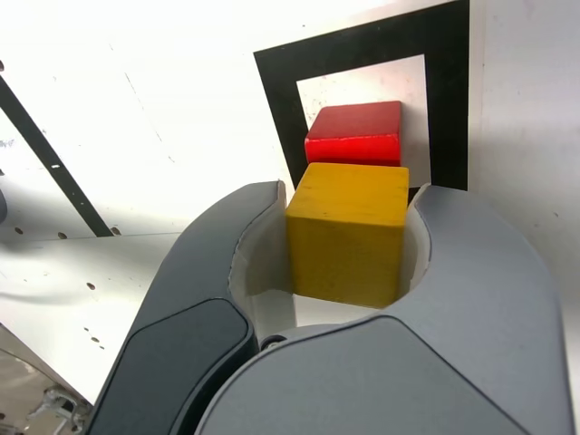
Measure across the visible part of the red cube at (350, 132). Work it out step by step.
True span ≈ 4.1 cm
Opposite edges: (308, 132), (401, 133)
Span in the image = √((401 − 308)² + (133 − 132)²) = 93 px
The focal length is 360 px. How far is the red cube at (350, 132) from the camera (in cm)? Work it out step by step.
Distance = focal length × true span / span in the image = 360 × 4.1 / 93 = 15.9 cm
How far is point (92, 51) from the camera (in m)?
0.198
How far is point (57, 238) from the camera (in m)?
0.319
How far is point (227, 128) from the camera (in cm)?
20.6
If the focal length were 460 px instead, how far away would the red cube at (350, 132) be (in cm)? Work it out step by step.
Distance = focal length × true span / span in the image = 460 × 4.1 / 93 = 20.3 cm
